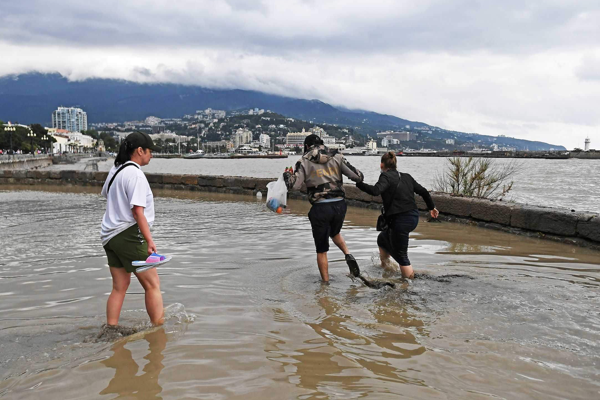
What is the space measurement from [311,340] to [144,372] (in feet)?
4.27

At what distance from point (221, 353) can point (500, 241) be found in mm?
6375

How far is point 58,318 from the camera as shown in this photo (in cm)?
441

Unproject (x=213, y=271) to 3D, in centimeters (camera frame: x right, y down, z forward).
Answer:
(-112, 92, 622)

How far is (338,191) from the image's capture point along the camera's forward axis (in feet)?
18.0

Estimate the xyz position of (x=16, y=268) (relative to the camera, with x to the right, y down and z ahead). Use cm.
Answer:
(-374, 90, 634)

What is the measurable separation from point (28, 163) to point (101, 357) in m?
69.1

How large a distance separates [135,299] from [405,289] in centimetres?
293

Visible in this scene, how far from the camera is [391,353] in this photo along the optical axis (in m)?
3.63

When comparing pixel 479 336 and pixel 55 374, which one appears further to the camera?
pixel 479 336

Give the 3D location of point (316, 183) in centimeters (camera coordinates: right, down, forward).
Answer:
(19, -18, 547)

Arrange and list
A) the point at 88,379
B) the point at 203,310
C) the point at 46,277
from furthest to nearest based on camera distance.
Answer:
the point at 46,277 > the point at 203,310 > the point at 88,379

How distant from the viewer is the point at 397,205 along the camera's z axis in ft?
18.5

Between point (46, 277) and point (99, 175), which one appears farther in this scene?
point (99, 175)

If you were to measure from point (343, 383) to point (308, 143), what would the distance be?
3.10 m

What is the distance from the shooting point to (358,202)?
538 inches

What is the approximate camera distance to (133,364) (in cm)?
343

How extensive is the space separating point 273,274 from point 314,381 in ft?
9.71

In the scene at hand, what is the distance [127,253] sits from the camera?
368 centimetres

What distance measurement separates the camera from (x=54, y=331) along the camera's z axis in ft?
13.4

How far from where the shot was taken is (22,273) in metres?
6.08

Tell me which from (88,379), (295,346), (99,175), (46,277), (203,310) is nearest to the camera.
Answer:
(88,379)

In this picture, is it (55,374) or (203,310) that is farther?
(203,310)
